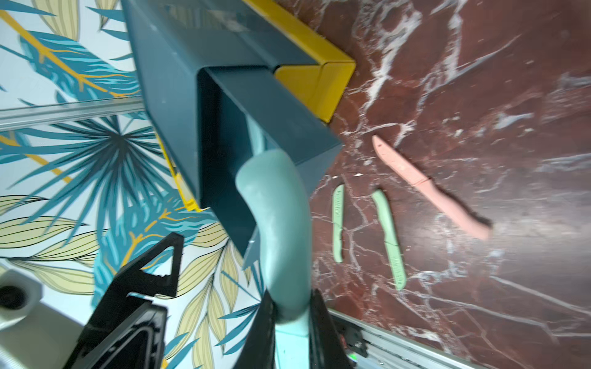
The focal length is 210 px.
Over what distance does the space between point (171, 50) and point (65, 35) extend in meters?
0.438

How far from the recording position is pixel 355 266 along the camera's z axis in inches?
16.55

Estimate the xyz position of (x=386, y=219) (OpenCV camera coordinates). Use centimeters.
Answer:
(15.0, 5.6, 32.3)

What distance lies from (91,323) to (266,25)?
1.122ft

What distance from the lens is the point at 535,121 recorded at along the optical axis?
18.8 cm

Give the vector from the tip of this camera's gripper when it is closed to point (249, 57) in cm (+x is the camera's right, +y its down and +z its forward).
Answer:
(-3.9, -15.7, 9.6)

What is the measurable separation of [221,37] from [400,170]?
0.858 feet

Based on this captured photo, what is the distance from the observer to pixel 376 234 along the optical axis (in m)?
0.358

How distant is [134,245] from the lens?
60.0 centimetres

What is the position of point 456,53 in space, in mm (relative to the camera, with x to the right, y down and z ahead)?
(171, -122, 212)

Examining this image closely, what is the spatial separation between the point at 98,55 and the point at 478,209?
0.755 metres

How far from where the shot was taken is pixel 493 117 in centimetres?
20.7

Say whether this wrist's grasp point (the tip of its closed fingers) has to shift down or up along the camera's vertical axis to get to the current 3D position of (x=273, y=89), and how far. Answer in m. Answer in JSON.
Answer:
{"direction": "up", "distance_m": 0.122}

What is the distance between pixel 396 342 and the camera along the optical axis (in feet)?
1.321

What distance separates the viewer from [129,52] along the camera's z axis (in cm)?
49.6

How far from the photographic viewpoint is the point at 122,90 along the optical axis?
1.977 ft

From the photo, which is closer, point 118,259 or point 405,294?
point 405,294

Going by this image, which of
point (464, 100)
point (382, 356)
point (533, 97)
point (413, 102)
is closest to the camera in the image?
point (533, 97)

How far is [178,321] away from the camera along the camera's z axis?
2.045 feet

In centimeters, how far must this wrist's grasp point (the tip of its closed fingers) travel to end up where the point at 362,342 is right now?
50.1

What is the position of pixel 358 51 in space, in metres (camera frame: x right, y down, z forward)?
(0.093, -0.165, 0.283)

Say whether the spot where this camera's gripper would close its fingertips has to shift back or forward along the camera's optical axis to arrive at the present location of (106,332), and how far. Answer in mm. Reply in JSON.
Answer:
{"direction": "forward", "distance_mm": 86}

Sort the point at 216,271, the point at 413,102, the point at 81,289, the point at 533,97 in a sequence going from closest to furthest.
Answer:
the point at 533,97 → the point at 413,102 → the point at 81,289 → the point at 216,271

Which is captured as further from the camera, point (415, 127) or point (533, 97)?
point (415, 127)

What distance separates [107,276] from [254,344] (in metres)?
0.714

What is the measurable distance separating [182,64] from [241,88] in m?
0.056

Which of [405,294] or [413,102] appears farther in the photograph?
[405,294]
